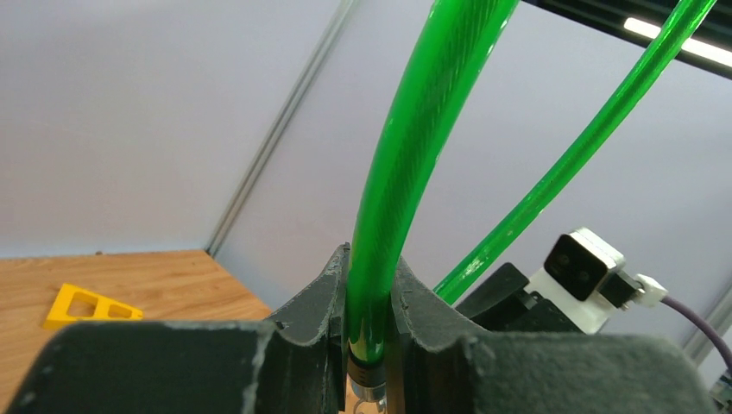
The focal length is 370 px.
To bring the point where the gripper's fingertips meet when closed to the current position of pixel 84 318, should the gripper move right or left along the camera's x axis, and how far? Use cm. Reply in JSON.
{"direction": "left", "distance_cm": 44.4}

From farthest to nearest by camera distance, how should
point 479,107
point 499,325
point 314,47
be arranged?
point 314,47, point 479,107, point 499,325

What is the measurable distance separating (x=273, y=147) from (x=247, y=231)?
0.241m

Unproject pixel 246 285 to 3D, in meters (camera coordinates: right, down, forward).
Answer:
(-0.346, 0.204, 1.020)

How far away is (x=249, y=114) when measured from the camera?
0.910m

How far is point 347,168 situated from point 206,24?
1.400 feet

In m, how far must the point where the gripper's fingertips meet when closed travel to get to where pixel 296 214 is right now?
0.857

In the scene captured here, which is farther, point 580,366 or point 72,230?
point 72,230

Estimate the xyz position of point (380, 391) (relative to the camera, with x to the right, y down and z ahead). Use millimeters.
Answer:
(2, 59, 122)

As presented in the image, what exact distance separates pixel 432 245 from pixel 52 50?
29.51 inches

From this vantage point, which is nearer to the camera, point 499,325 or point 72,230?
point 499,325

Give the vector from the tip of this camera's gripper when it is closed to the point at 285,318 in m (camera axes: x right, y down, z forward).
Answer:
(-0.017, 0.006, -0.069)

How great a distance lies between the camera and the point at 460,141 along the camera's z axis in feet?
2.792

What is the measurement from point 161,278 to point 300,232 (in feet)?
1.090

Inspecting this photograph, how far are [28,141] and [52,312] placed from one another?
0.861 ft

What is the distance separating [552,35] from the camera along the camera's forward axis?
79.7 cm

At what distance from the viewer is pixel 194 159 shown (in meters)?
0.845

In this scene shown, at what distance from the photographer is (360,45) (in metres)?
0.951

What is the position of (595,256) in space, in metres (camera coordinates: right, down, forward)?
(0.154, 0.032, 0.257)

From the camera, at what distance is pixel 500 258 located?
0.797 metres

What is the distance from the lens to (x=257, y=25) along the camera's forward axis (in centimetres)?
79.4

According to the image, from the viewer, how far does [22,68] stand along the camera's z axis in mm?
516

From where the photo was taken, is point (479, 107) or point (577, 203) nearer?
point (577, 203)

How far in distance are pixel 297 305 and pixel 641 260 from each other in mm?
825

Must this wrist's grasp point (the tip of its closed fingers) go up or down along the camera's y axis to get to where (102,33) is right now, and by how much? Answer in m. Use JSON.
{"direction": "up", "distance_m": 0.292}

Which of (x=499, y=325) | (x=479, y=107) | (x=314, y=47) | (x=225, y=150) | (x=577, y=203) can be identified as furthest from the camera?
(x=314, y=47)

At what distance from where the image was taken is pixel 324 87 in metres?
0.979
